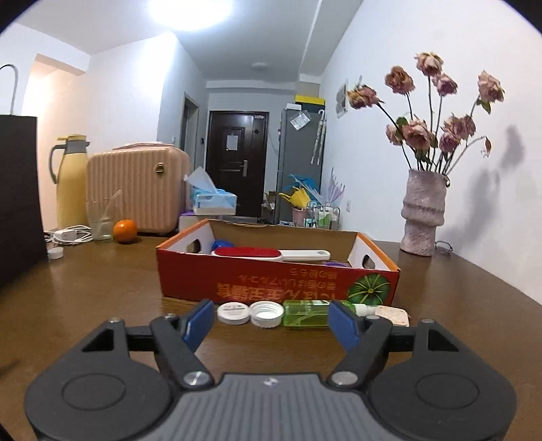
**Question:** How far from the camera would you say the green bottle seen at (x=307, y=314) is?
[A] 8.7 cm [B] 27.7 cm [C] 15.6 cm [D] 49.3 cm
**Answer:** B

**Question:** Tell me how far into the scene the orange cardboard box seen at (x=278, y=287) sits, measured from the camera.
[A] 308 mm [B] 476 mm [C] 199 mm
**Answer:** A

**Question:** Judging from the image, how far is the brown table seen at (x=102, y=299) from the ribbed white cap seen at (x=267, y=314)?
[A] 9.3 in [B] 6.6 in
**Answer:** A

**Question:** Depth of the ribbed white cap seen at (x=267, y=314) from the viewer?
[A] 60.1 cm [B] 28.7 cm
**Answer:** B

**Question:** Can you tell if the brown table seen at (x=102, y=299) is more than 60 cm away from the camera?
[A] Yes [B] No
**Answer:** B

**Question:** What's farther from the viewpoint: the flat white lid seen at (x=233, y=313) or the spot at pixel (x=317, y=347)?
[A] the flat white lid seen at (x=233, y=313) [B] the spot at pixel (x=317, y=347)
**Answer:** A

